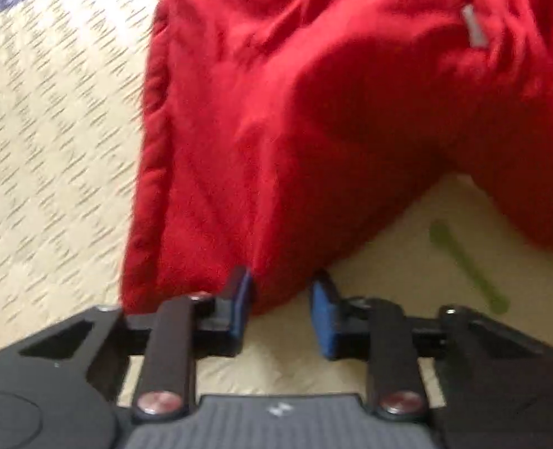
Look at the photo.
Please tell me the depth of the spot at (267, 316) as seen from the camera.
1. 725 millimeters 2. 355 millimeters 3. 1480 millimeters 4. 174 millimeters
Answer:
4. 174 millimeters
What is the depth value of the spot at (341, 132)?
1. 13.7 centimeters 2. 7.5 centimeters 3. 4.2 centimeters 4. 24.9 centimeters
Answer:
1. 13.7 centimeters
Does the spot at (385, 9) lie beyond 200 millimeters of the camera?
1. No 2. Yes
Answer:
1. No
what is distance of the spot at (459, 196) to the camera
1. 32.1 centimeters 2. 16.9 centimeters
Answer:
2. 16.9 centimeters
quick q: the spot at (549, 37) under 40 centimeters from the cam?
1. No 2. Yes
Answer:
2. Yes
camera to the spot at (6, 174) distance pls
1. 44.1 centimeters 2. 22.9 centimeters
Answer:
2. 22.9 centimeters
